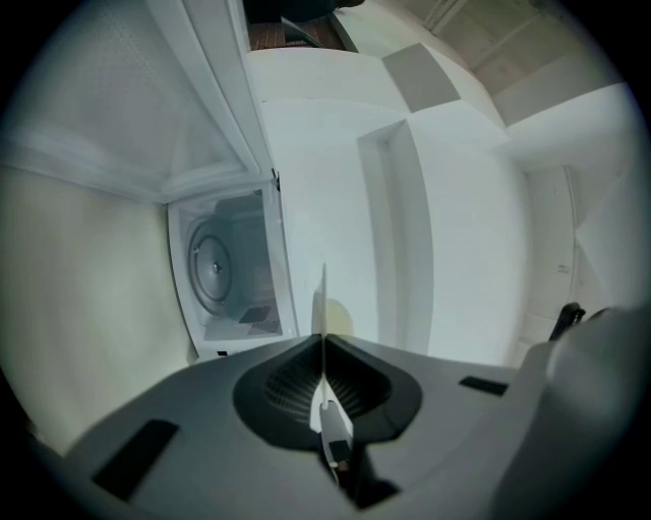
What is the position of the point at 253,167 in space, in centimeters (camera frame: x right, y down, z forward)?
(-10.1, -13.0, 18.7)

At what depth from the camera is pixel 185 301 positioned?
240mm

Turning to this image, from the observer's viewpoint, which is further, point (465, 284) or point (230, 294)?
point (465, 284)

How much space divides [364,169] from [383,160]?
11.2 centimetres

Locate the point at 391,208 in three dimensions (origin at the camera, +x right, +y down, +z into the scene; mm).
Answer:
(277, -212, 599)

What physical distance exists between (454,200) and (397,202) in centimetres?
23.1

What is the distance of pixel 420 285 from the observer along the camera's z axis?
54.0cm

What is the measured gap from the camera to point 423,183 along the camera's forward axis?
0.45m

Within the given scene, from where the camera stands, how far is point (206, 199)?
0.23 metres

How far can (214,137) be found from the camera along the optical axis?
0.386 ft

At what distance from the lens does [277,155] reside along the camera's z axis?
19.85 inches

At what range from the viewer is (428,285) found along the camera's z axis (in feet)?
1.63

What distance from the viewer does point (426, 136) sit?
0.43 meters

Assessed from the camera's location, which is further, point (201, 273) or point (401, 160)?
point (401, 160)

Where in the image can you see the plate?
[324, 300]

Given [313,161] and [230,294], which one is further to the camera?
[313,161]

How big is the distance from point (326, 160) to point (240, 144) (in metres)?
0.49

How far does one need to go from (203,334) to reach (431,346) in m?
0.75
